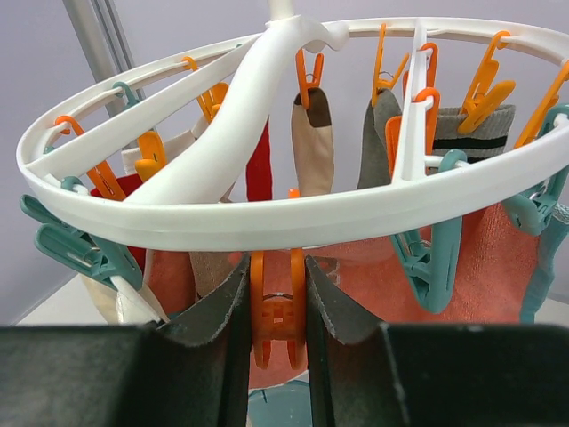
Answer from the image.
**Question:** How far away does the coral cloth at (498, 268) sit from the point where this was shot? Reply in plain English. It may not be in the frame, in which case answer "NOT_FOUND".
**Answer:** I'd estimate 25.7 cm.

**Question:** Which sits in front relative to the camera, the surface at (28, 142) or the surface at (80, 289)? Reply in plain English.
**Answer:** The closer one is the surface at (28, 142).

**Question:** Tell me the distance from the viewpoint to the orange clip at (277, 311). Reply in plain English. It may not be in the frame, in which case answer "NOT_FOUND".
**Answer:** It's roughly 12.6 cm from the lens.

